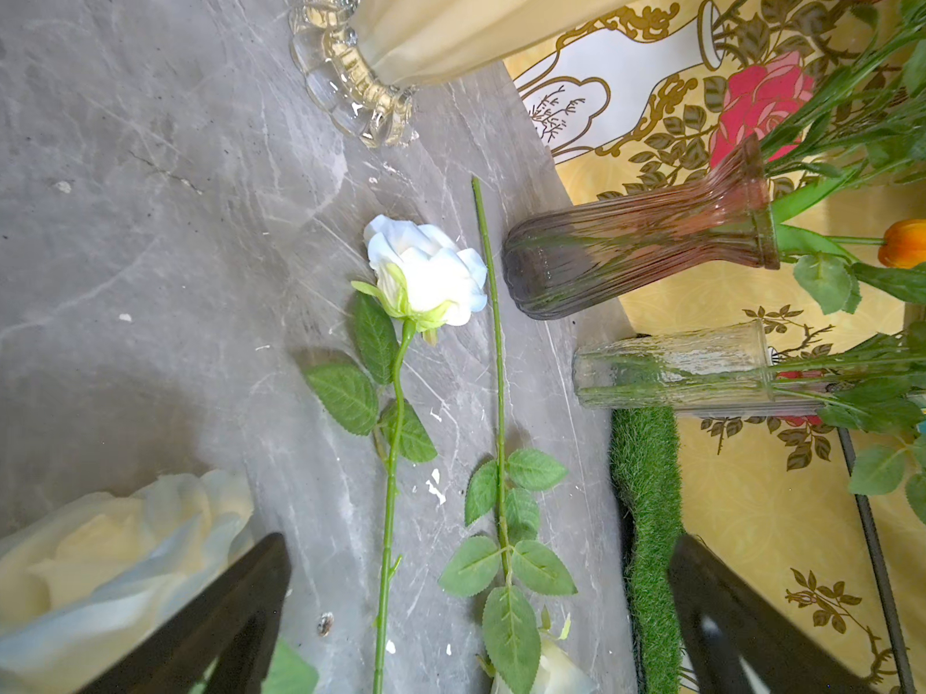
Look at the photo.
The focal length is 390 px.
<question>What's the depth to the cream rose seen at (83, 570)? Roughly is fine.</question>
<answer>approximately 11 cm</answer>
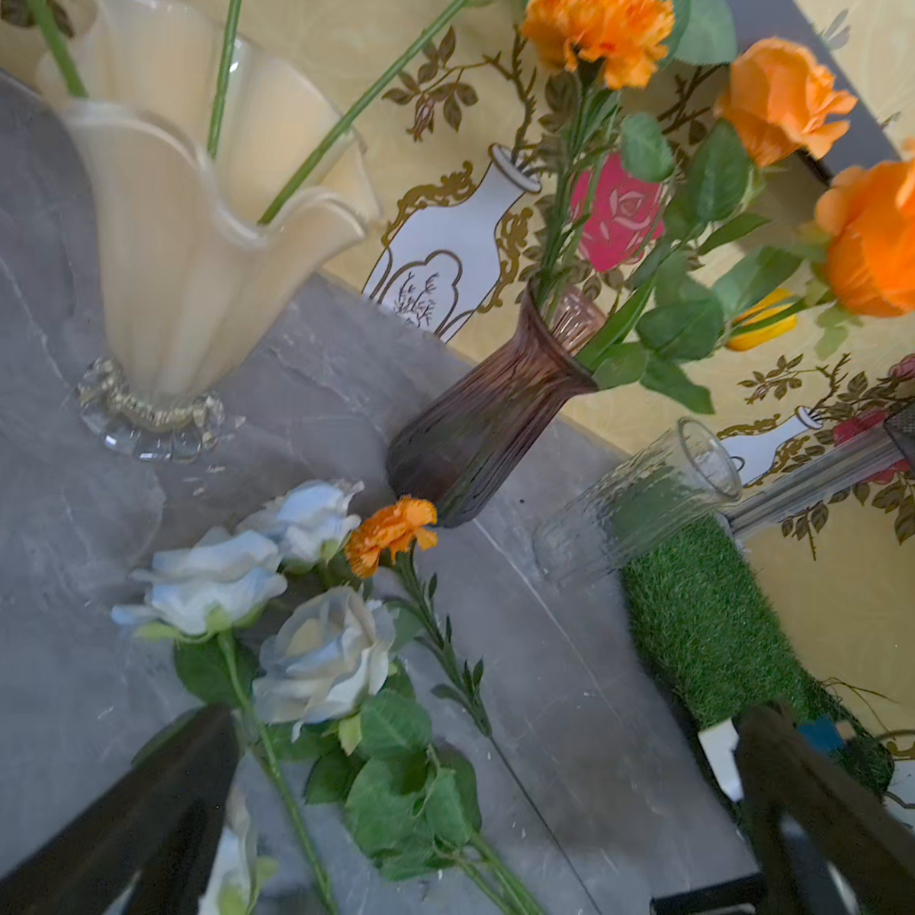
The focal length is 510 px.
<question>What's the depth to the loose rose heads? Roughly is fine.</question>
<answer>approximately 26 cm</answer>
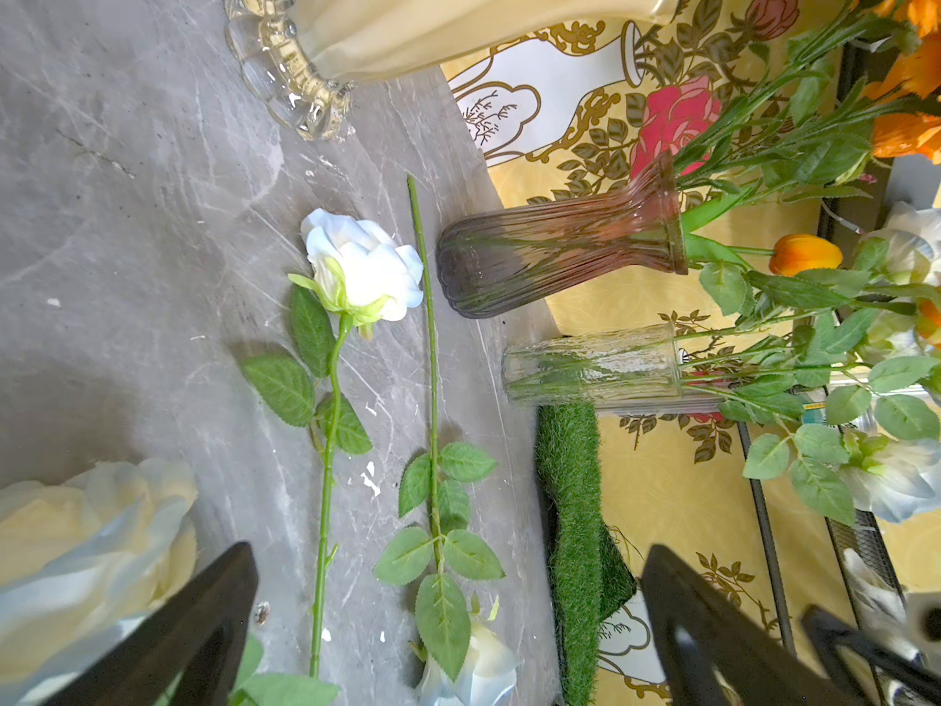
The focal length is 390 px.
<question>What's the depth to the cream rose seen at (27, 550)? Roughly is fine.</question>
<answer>approximately 11 cm</answer>
